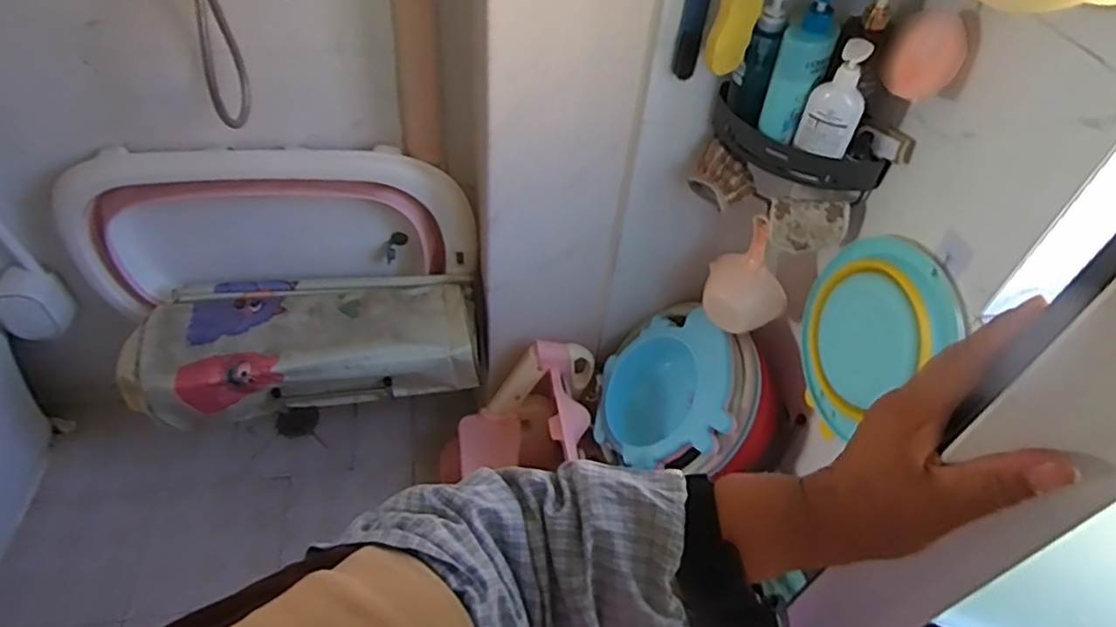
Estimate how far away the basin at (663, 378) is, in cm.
131.3
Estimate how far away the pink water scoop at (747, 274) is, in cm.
113.8
